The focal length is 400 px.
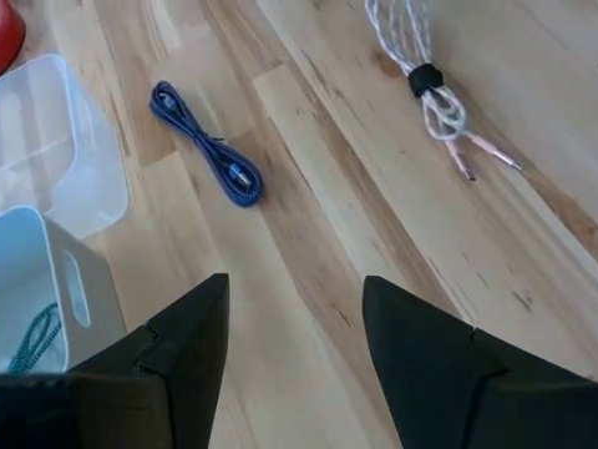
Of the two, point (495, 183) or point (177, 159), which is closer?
point (495, 183)

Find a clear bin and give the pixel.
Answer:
(18, 139)

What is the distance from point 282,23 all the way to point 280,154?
0.152 meters

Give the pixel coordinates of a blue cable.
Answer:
(206,144)

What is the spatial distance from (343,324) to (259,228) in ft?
0.321

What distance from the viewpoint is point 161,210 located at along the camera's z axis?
34.3 centimetres

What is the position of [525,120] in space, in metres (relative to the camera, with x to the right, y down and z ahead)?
(0.166, -0.077, 0.311)

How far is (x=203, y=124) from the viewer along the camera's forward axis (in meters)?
0.371

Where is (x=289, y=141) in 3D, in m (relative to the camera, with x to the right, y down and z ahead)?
(-0.009, -0.070, 0.345)

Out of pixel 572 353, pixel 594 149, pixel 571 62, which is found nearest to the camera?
pixel 572 353

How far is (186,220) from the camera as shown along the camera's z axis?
335mm

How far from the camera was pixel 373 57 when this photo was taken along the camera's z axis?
361 mm

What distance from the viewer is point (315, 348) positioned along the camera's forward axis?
0.906 feet

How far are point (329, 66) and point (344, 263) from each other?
185 mm

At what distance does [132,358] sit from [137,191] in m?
0.324

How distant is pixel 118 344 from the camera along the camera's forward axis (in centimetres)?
6.5

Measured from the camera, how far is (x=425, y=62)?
33.5 centimetres

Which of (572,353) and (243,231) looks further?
(243,231)

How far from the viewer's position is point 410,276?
0.929 feet
